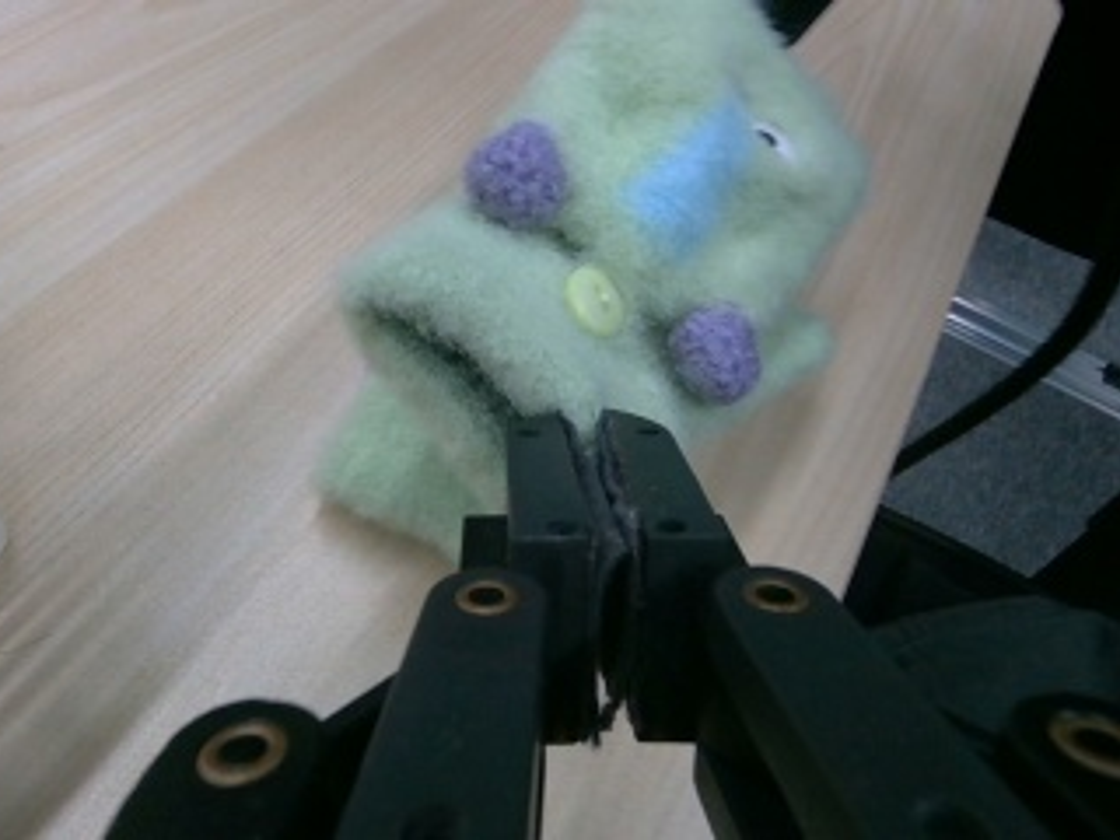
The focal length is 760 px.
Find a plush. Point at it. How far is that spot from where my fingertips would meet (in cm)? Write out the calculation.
Where the fingertips would meet: pixel (586, 470), depth ≈ 11.4 cm
Plush: pixel (579, 288), depth ≈ 11.8 cm
Ahead = object depth − fingertip depth = 11.8 − 11.4 = 0.4 cm
Right of the fingertips ≈ -0.1 cm
Down from the fingertips ≈ -2.8 cm
Total distance = √(ahead² + right² + down²) = √(0.4² + (-0.1)² + (-2.8)²) = 2.8 cm
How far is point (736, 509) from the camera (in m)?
0.175
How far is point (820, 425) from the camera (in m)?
0.191
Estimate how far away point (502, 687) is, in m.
0.058
